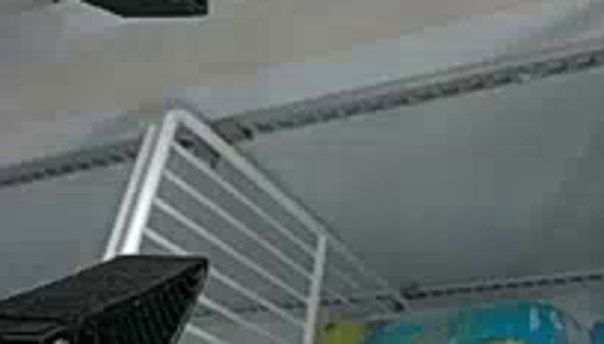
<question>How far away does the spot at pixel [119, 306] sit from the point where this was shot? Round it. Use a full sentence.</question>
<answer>In camera coordinates, the spot at pixel [119, 306] has a depth of 6in.</answer>
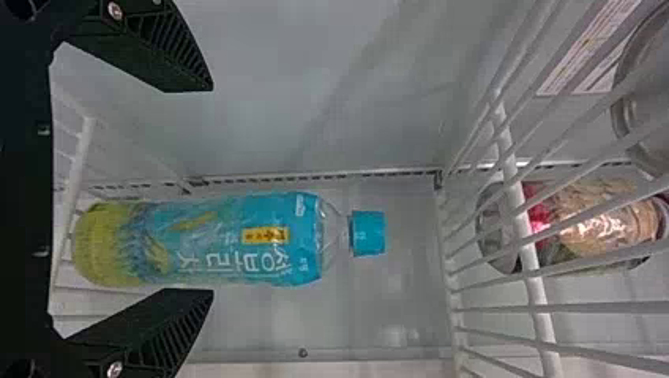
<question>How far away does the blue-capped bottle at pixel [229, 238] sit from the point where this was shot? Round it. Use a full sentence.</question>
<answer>In camera coordinates, the blue-capped bottle at pixel [229, 238] has a depth of 8in.</answer>
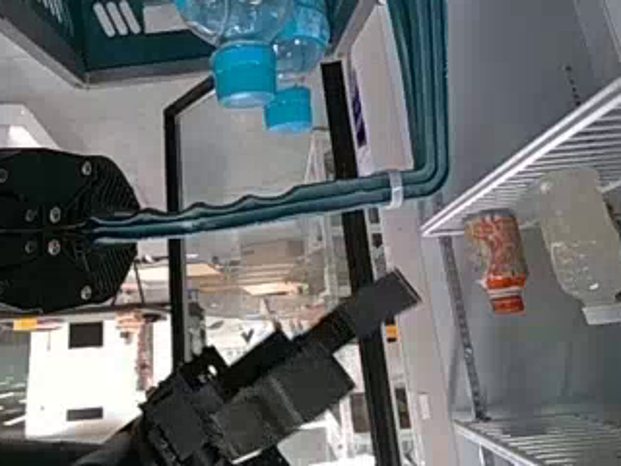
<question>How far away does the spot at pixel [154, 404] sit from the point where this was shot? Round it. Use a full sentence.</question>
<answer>In camera coordinates, the spot at pixel [154, 404] has a depth of 14in.</answer>
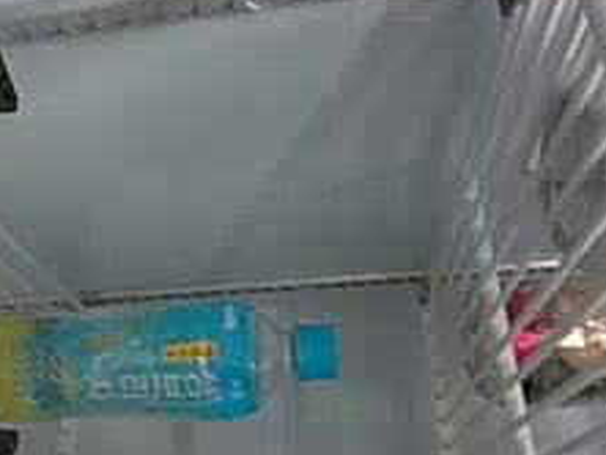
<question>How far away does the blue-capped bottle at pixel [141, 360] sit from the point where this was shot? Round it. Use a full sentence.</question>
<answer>In camera coordinates, the blue-capped bottle at pixel [141, 360] has a depth of 12in.</answer>
